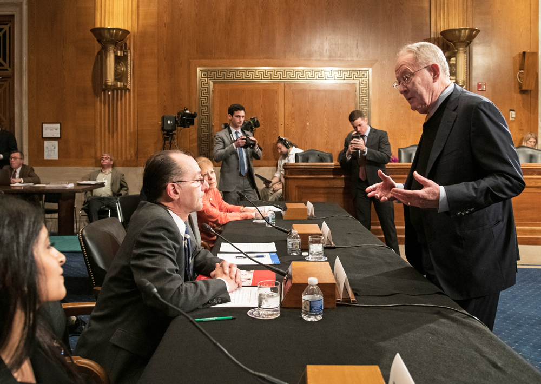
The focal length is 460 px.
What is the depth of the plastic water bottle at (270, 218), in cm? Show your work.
Opposite edges: (269, 208), (270, 225)
Real size across the line of sight ~ 11.6 cm
Size in the image = sqrt((270 - 269)**2 + (225 - 208)**2) = 17 px
Distance from the camera = focal length * real size / size in the image = 460 * 11.6 / 17 = 313.9 cm
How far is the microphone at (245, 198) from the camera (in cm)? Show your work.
Opposite edges: (236, 192), (285, 209)
Real size across the line of sight ~ 42.2 cm
Size in the image = sqrt((285 - 236)**2 + (209 - 192)**2) = 52 px
Distance from the camera = focal length * real size / size in the image = 460 * 42.2 / 52 = 373.3 cm
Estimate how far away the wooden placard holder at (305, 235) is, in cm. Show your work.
Opposite edges: (293, 228), (319, 228)
Real size across the line of sight ~ 13.5 cm
Size in the image = 319 - 293 = 26 px
Distance from the camera = focal length * real size / size in the image = 460 * 13.5 / 26 = 238.8 cm
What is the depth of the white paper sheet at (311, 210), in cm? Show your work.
Opposite edges: (308, 200), (311, 217)
Real size across the line of sight ~ 12.5 cm
Size in the image = sqrt((311 - 308)**2 + (217 - 200)**2) = 17 px
Distance from the camera = focal length * real size / size in the image = 460 * 12.5 / 17 = 338.2 cm
